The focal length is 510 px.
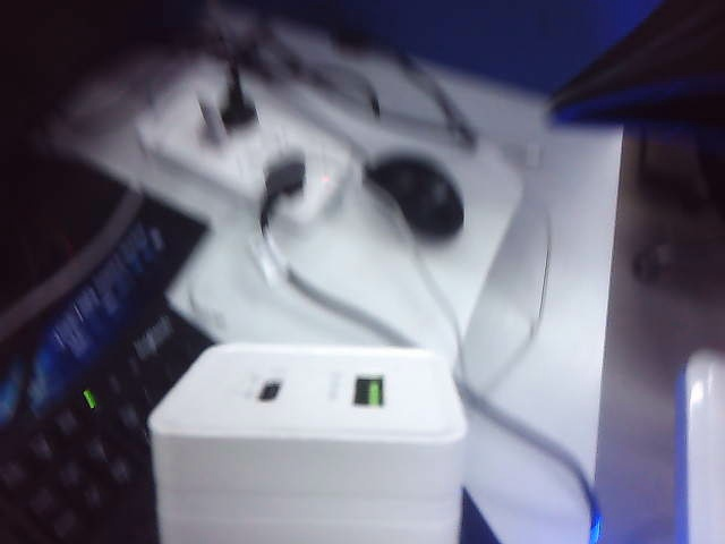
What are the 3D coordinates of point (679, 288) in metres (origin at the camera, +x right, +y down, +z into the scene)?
(0.907, 0.045, 1.529)

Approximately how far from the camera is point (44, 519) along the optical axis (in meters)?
0.297

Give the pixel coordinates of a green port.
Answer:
(373, 391)

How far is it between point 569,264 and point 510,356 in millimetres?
134

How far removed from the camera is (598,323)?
502mm

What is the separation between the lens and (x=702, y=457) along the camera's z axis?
435mm

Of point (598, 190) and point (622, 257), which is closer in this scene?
point (598, 190)

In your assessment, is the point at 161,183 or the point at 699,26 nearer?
the point at 699,26

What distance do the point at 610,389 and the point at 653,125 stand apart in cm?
127.3

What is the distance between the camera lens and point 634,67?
7.13 inches

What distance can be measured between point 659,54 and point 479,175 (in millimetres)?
363

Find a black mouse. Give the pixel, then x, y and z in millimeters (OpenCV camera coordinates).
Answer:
[419, 193], at (43, -72, 464)

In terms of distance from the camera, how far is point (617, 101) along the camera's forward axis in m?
0.185

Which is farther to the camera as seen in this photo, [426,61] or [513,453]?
[426,61]

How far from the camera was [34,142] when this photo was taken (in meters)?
0.476

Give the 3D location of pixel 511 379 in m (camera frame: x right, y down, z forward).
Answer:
(0.123, 0.094, 0.456)

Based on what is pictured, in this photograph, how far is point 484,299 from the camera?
0.499 metres

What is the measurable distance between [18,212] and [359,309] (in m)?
0.289

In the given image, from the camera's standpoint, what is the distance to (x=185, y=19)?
670 millimetres
